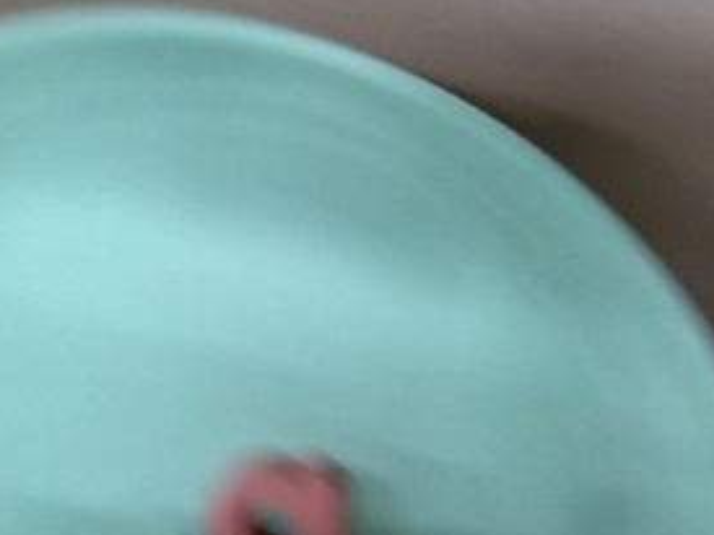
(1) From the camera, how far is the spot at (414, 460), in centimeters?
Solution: 18.1
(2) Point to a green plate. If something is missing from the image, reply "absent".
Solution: (162, 211)
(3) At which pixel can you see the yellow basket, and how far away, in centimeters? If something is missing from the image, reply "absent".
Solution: absent
